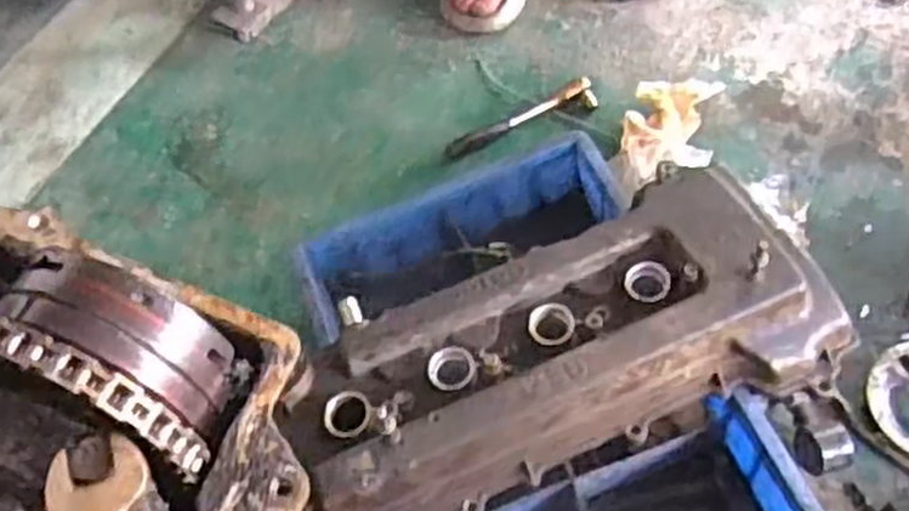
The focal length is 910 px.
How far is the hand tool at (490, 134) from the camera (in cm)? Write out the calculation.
Opposite edges: (444, 151), (596, 96)
Physical size across the line of sight ≈ 19.0 cm
Size in the image = √((596 - 444)² + (151 - 96)²) = 162 px
Depth = focal length × physical size / size in the image = 910 × 19.0 / 162 = 106.7 cm
